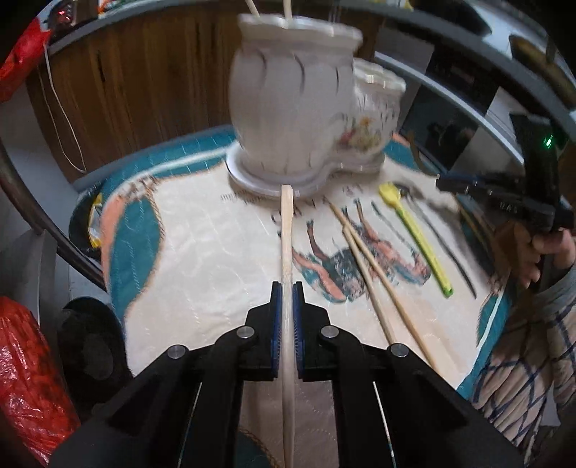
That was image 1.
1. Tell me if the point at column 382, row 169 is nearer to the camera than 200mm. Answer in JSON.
{"estimate": false}
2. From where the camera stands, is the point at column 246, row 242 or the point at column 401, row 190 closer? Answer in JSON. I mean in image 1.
{"estimate": "point at column 246, row 242"}
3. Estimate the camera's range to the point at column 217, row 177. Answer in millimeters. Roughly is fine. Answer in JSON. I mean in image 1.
{"estimate_mm": 206}
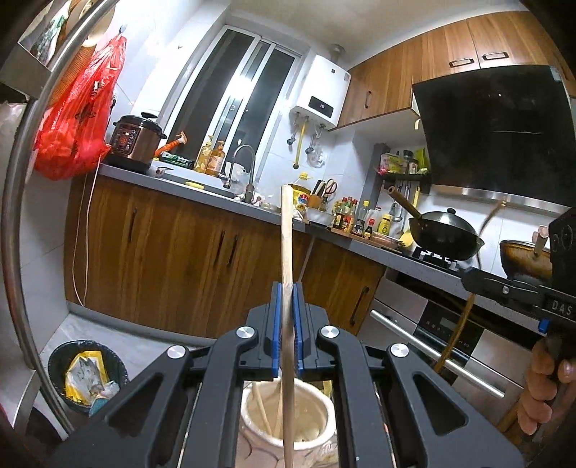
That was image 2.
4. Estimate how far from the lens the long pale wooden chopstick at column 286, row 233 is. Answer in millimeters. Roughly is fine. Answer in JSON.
{"estimate_mm": 136}
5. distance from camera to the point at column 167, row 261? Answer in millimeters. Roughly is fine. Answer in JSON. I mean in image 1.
{"estimate_mm": 153}
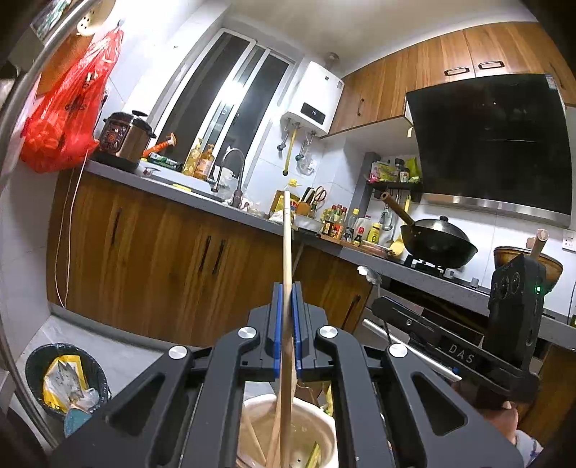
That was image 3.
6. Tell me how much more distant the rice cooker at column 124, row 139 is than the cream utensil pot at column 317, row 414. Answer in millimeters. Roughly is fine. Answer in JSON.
{"estimate_mm": 591}
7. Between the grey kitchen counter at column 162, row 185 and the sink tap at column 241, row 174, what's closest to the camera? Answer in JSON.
{"estimate": "grey kitchen counter"}
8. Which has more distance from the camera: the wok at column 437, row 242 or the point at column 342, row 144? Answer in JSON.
{"estimate": "point at column 342, row 144"}
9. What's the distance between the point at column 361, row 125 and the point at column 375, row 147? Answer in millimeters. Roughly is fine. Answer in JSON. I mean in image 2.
{"estimate_mm": 260}
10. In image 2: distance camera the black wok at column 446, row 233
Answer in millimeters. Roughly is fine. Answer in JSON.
{"estimate_mm": 644}
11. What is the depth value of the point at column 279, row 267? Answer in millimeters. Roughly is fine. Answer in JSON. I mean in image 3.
{"estimate_mm": 1052}
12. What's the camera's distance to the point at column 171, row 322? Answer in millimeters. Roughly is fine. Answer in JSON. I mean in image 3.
{"estimate_mm": 867}
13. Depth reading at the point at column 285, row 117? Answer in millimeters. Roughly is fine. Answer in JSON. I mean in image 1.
{"estimate_mm": 126}
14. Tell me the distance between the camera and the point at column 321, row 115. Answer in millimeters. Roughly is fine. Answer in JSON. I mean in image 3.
{"estimate_mm": 1435}
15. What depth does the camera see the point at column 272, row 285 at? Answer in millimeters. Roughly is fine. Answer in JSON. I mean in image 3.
{"estimate_mm": 1052}
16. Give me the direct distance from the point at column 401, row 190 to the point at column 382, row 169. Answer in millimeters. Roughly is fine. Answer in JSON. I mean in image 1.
{"estimate_mm": 40}
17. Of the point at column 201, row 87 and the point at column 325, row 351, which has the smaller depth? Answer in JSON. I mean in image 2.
{"estimate": "point at column 325, row 351"}
